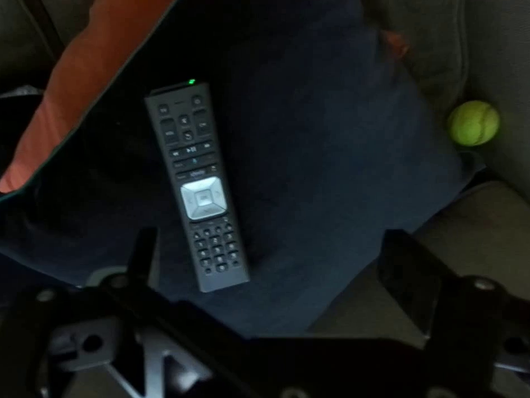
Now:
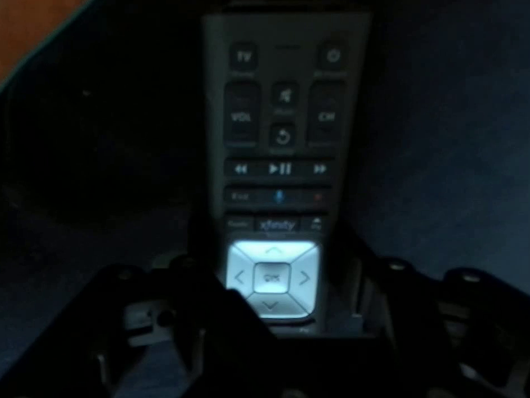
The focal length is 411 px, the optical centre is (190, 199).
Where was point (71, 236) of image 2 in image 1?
[134, 189]
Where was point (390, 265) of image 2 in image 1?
on the gripper
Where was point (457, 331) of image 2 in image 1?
on the gripper
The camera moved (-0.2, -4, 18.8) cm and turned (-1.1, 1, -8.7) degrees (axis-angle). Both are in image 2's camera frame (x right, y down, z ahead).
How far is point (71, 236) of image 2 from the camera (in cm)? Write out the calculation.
In image 1: (134, 189)
Lens distortion: small
Without the rotation = (134, 189) rotated by (1.1, -1, 8.7) degrees = (129, 172)
Shift in y = 172 − 236 = -64 px
Pixels from centre = 172 − 199 = -27 px
Depth = (focal length × move down − pixels from centre × move ahead) / shift = (411 × (-4) − (-27) × 18.8) / (-64) = (-1644 − (-507.6)) / (-64) = -1136.4 / (-64) = 17.8 cm
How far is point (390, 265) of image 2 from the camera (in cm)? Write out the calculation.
In image 1: it moves with the camera, so can't triangulate
Estimated depth ≈ 12.5 cm
